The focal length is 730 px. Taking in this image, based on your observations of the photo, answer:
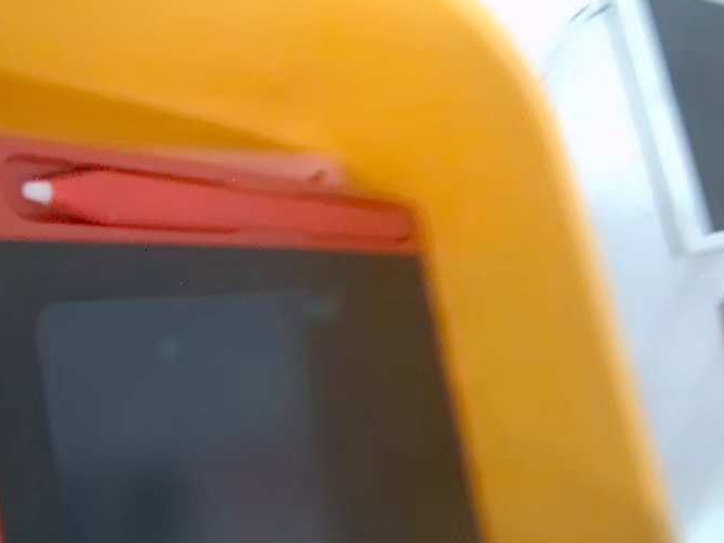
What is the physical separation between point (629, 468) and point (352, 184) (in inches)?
3.99

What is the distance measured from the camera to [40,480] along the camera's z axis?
0.122 metres

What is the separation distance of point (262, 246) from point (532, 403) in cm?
7.6

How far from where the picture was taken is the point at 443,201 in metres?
0.194

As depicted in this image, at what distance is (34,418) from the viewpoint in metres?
0.125

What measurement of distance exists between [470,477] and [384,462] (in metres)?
0.032

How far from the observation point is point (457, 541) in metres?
0.179

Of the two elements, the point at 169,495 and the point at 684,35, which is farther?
the point at 684,35

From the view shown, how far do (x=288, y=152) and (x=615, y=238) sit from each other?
0.180 metres

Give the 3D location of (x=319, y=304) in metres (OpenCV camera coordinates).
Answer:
(-0.010, 0.007, 0.167)

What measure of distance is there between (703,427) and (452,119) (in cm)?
22.3

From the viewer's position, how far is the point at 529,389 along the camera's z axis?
7.17 inches

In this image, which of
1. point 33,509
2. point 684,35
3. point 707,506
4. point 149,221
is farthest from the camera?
point 684,35

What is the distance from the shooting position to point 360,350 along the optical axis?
0.563ft

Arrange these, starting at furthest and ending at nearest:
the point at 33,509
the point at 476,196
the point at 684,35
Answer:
the point at 684,35 → the point at 476,196 → the point at 33,509

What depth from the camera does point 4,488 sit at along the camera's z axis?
4.55 inches

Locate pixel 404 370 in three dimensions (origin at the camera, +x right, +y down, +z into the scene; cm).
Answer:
(1.0, 2.3, 18.1)

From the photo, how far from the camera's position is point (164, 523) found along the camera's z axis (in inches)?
5.27

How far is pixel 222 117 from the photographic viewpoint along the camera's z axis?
7.39 inches

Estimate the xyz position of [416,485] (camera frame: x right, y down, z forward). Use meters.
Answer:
(0.012, 0.048, 0.174)

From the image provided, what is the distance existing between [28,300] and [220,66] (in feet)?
0.227

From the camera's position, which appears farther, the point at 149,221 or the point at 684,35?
the point at 684,35
